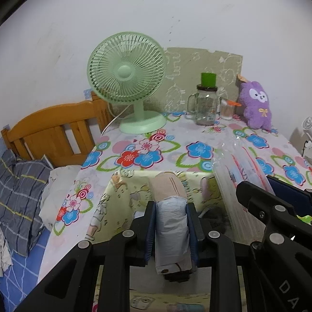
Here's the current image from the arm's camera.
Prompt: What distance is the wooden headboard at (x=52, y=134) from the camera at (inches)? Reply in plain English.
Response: Seen from the camera, the wooden headboard at (x=52, y=134) lies at a depth of 25.9 inches.

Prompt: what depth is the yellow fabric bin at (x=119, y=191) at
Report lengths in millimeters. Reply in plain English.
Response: The range from the camera to the yellow fabric bin at (x=119, y=191) is 187 millimeters.

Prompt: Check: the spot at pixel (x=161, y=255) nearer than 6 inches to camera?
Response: yes

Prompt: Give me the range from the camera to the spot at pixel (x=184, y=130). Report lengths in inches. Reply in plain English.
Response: The spot at pixel (x=184, y=130) is at a depth of 18.6 inches.

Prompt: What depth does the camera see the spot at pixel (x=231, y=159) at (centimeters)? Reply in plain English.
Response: The depth of the spot at pixel (x=231, y=159) is 13.1 centimeters.

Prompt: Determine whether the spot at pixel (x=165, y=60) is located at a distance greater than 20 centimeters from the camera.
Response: yes

